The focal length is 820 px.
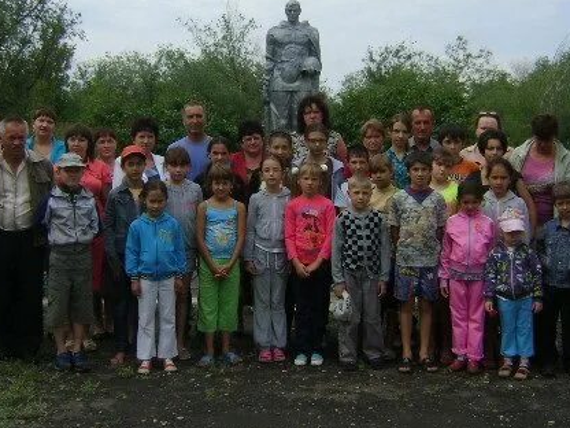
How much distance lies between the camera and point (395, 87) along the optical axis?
23.2m

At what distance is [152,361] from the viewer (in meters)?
6.04

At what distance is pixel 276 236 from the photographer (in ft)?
20.1

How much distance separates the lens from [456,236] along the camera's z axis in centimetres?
584

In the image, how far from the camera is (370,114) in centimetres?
2216

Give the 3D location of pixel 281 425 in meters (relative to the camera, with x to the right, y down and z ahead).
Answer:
(-0.02, 1.20, 4.73)

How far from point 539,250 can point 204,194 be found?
2558 millimetres

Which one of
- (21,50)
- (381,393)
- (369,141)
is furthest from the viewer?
(21,50)

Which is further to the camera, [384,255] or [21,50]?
[21,50]

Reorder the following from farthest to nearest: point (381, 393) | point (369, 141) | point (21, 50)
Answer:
point (21, 50) > point (369, 141) > point (381, 393)

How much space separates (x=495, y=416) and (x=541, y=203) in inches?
79.3

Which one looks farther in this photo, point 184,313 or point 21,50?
point 21,50

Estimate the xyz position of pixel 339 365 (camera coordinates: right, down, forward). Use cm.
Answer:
(39, 110, 603)

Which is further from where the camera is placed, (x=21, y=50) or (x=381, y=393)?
(x=21, y=50)

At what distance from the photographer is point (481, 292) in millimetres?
5807

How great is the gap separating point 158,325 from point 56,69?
96.5ft

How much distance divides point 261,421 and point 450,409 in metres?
1.15

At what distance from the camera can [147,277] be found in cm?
589

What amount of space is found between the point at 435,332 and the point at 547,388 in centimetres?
96

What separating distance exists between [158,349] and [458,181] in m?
2.57

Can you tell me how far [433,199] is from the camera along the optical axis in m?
5.90

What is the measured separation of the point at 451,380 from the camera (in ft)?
18.5

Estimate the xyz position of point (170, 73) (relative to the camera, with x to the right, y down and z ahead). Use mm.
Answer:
(-4803, -5893, 34151)
